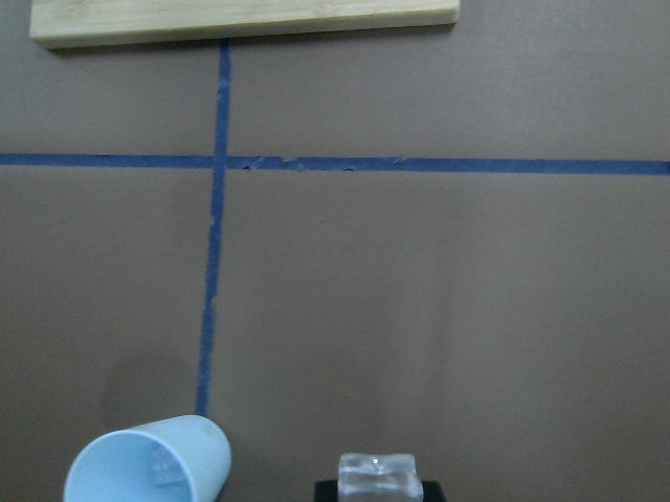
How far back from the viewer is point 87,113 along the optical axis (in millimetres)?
382

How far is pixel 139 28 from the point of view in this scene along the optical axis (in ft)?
1.195

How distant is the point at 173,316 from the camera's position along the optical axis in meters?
0.356

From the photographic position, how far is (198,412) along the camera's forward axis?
347mm

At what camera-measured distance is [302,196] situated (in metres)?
0.351

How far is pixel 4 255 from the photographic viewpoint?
38.0 cm

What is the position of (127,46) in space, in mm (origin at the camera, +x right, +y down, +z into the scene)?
(-165, -161, 383)

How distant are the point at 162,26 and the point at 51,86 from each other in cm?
10.9

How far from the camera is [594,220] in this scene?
0.322m

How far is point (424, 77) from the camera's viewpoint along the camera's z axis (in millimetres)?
347

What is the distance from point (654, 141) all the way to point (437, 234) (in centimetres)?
15.5

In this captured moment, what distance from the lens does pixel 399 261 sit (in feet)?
1.105

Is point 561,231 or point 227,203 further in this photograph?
point 227,203

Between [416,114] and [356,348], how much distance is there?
17.1 cm

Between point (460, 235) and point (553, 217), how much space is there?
0.062m

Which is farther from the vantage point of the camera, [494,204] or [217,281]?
[217,281]

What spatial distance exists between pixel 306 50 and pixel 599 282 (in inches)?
10.35

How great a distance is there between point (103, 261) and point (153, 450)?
143 millimetres

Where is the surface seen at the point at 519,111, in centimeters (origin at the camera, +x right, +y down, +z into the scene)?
(12.7, -9.6, 33.5)

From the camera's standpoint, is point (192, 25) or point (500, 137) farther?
point (192, 25)

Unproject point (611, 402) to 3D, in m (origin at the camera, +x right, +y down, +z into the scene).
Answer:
(0.177, 0.098, 0.310)
